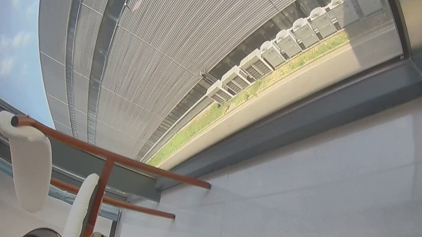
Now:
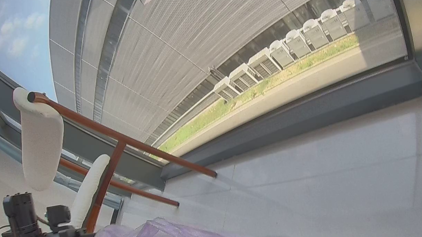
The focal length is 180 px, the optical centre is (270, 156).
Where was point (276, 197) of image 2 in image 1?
[272, 207]
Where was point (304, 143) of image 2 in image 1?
[300, 149]
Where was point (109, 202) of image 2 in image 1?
[106, 214]
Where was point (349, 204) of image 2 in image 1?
[347, 214]
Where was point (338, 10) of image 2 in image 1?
[326, 8]
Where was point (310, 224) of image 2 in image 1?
[307, 235]
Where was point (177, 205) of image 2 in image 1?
[172, 217]
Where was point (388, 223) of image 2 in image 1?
[389, 234]
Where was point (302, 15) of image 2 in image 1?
[291, 15]
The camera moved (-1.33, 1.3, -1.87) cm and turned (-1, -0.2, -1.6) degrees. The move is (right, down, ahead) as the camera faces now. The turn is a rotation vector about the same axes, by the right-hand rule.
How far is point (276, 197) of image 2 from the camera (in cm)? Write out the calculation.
Same point in image 1: (272, 207)
Lens distortion: small
Corrected for the turn = (272, 207) rotated by (1, 0.2, 1.6) degrees = (271, 204)
Disparity in y = 204 − 197 = 7 px, too small to triangulate
Depth ≈ 48.6 cm
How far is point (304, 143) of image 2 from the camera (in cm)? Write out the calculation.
Same point in image 1: (300, 149)
Lens distortion: small
Corrected for the turn = (300, 149) rotated by (1, 0.2, 1.6) degrees = (301, 147)
Disparity in y = 147 − 143 = 4 px, too small to triangulate
Depth ≈ 50.1 cm
